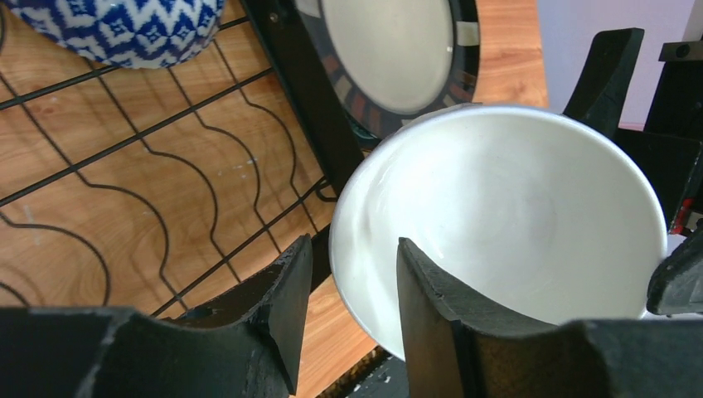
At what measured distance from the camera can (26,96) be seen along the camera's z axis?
0.169 metres

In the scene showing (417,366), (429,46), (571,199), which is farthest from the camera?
(429,46)

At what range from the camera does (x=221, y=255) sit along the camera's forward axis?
0.257 meters

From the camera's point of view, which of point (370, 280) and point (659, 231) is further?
point (370, 280)

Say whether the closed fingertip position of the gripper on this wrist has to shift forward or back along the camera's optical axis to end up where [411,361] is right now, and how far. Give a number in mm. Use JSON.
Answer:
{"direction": "back", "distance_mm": 39}

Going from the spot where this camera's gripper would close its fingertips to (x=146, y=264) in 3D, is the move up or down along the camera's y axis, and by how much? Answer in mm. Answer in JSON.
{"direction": "down", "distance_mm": 22}

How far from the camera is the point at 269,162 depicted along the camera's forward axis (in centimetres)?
28.1

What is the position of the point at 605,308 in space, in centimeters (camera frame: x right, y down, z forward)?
(9.2, 4.0, 13.2)

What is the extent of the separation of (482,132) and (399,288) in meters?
0.065

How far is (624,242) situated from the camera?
0.124 meters

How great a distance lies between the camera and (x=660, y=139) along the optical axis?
0.179m

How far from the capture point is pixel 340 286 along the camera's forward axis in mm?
149

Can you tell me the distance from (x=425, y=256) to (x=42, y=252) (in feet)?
0.678

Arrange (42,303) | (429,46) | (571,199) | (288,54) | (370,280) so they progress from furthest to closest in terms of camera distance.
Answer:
(429,46), (288,54), (42,303), (370,280), (571,199)

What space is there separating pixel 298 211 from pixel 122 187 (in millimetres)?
127

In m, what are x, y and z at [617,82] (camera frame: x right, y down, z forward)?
(0.135, -0.062, 0.184)

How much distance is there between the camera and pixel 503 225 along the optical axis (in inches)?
6.20

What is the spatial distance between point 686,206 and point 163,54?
281 millimetres

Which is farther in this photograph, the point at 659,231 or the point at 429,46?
the point at 429,46

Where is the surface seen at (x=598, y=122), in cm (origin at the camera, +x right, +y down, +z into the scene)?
(12.7, -4.2, 18.7)

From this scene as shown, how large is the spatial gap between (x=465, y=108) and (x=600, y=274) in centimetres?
8.2

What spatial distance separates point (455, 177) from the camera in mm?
150

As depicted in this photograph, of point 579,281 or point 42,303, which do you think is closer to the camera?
point 579,281

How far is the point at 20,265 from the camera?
0.611ft

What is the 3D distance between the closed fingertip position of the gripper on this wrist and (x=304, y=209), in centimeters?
15.9

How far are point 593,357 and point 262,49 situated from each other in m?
0.290

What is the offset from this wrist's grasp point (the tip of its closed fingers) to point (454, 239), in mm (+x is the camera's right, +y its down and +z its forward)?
(46, -1, 15)
